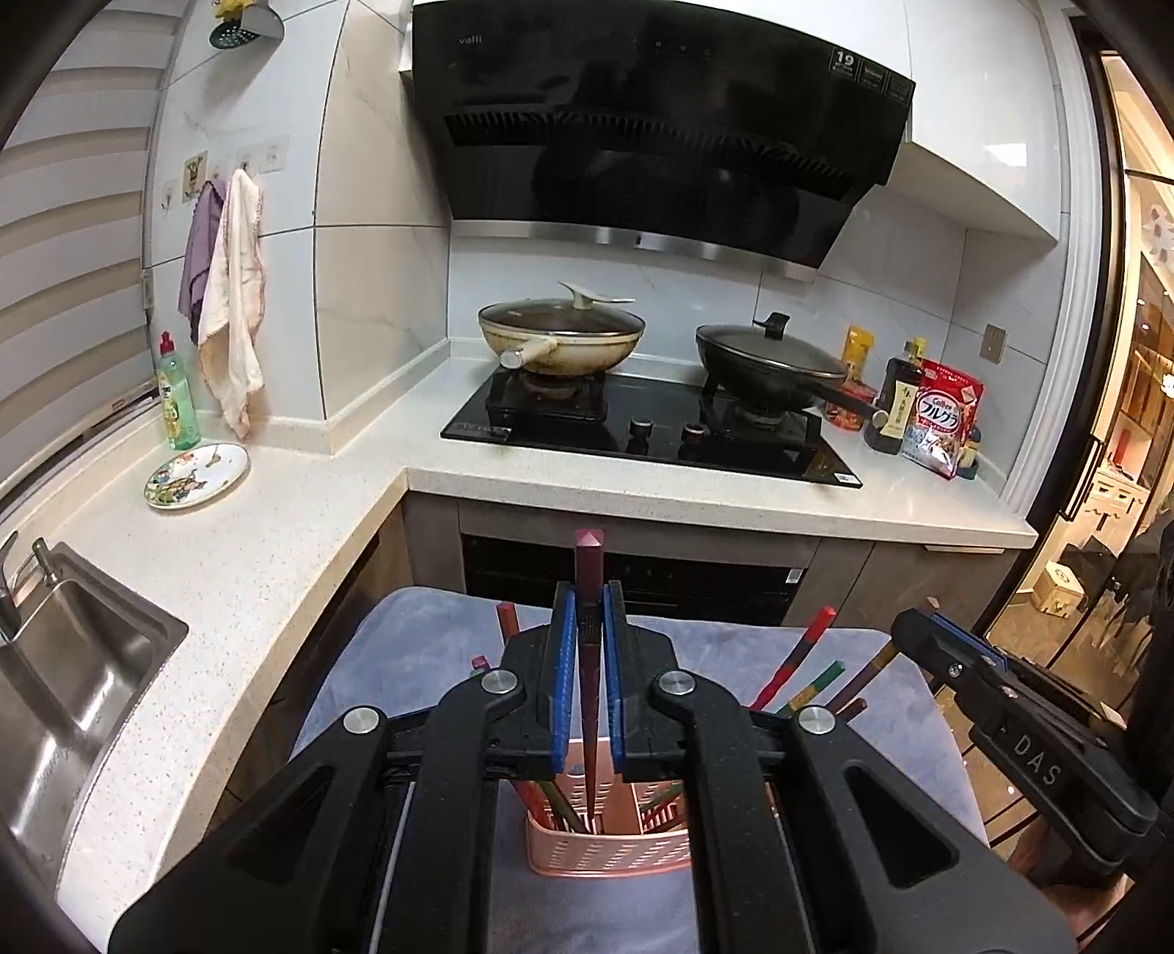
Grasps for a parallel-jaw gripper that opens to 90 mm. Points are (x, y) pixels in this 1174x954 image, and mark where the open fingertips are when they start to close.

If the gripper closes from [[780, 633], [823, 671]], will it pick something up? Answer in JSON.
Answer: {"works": true}

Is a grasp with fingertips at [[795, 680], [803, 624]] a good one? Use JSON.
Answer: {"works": true}

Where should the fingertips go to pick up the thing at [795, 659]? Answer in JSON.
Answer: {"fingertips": [[779, 638], [820, 670]]}

